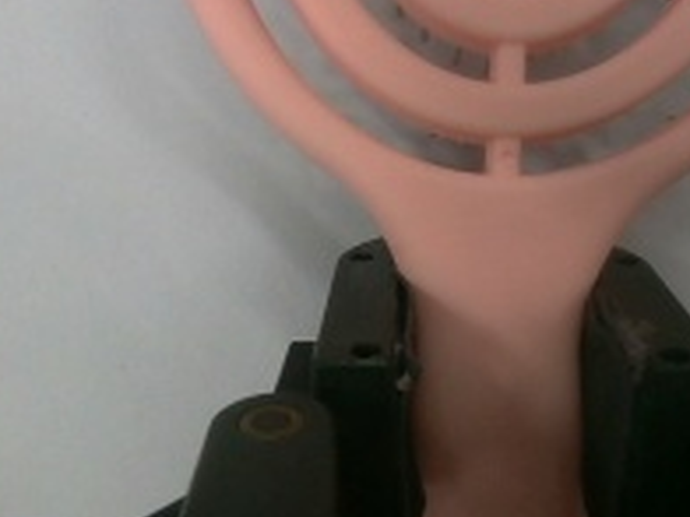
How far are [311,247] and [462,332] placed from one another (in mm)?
44

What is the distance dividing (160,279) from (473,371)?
57 millimetres

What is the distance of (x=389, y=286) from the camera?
78 mm

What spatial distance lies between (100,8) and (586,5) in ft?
0.246

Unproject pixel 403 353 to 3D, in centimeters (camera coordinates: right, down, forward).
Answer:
(0.5, 0.9, 6.9)

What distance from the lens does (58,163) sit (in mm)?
114

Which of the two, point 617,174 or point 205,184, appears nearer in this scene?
point 617,174

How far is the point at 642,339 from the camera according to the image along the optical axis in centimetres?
6.6

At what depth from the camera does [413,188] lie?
7.1 cm

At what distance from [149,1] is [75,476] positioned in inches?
2.77

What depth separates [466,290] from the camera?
7.2cm

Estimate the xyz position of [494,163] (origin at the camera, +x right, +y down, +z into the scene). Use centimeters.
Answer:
(1.4, -0.9, 7.0)

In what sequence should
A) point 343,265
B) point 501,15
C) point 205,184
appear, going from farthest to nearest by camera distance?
point 205,184 → point 343,265 → point 501,15

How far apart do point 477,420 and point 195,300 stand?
0.054 meters

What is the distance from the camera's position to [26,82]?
0.114 metres

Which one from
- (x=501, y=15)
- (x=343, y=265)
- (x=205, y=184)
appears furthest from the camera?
(x=205, y=184)

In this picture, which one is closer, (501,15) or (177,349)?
(501,15)

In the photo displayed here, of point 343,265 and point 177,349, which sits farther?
point 177,349

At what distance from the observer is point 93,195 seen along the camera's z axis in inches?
4.50

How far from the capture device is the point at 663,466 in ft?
0.212

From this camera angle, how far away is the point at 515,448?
0.242ft

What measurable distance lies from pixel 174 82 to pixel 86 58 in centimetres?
1.3

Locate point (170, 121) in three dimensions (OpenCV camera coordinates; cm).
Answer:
(-2.5, -2.0, 11.3)
